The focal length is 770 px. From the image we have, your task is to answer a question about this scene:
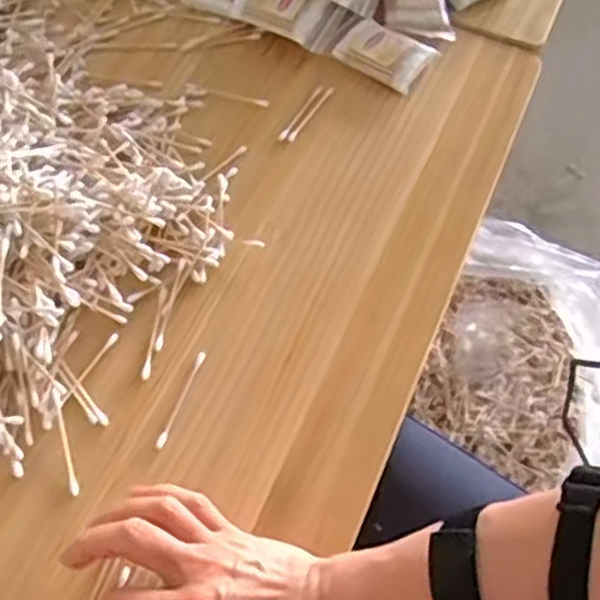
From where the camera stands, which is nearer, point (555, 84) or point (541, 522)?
point (541, 522)

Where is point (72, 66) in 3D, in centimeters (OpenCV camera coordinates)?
(-20.1, -20.7, 68.5)

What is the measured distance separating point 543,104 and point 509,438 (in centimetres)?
80.2

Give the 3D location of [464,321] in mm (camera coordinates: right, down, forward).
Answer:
(230, 29, 1066)

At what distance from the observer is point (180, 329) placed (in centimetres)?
56.0

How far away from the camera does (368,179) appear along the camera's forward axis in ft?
2.127

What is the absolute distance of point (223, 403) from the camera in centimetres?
52.7

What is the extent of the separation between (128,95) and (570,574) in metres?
0.510

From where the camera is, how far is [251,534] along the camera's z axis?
0.477 meters

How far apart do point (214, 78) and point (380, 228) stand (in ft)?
0.707

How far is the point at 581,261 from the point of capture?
101.7 centimetres

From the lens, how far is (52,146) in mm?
608

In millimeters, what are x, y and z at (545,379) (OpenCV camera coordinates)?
(340, 109, 1051)

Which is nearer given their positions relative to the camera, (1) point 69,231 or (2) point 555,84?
(1) point 69,231

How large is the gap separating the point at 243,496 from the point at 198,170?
10.96 inches

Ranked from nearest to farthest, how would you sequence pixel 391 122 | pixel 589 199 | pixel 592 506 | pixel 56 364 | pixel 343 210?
pixel 592 506 < pixel 56 364 < pixel 343 210 < pixel 391 122 < pixel 589 199

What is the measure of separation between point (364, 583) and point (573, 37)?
4.573 feet

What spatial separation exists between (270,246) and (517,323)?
0.578m

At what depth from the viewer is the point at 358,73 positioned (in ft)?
2.351

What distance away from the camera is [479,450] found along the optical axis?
38.88 inches

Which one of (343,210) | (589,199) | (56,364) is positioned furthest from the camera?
(589,199)

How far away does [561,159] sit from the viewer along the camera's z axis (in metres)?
1.521

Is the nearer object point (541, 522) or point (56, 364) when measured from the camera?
point (541, 522)
